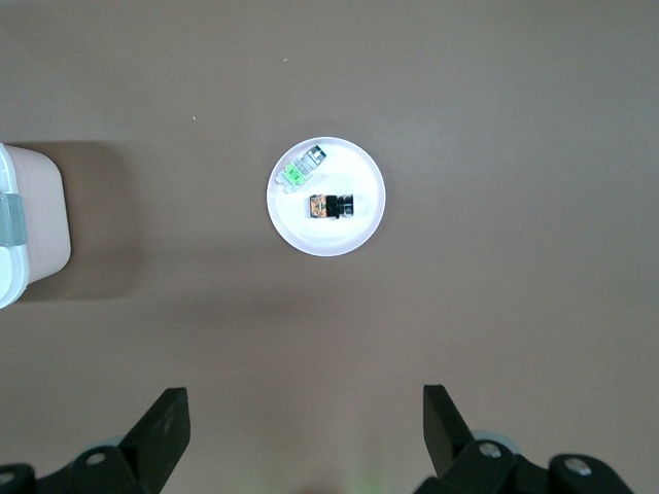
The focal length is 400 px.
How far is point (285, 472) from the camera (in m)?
0.714
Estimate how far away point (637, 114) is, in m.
0.612
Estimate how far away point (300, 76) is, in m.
0.608
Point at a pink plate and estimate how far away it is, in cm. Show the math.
Pixel: (339, 239)
Edge pixels: (326, 137), (326, 256)
Size in pixels = 256 - 137 = 119 px
Physical size ≈ 18.5 cm
Depth = focal length · physical size / size in pixels = 400 · 18.5 / 119 = 62.2 cm
